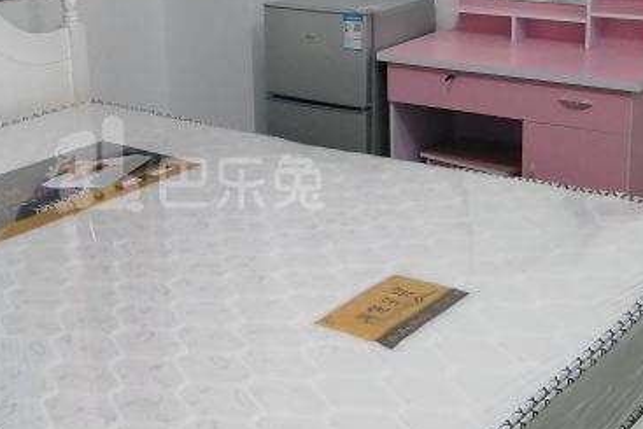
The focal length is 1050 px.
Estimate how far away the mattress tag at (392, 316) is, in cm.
185.2
